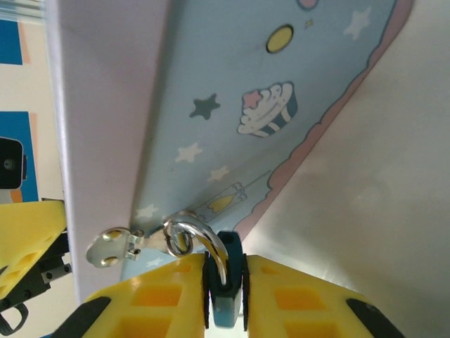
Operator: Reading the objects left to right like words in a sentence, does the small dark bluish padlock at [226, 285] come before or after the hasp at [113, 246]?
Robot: After
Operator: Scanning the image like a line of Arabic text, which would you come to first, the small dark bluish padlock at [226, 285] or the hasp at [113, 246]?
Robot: The small dark bluish padlock
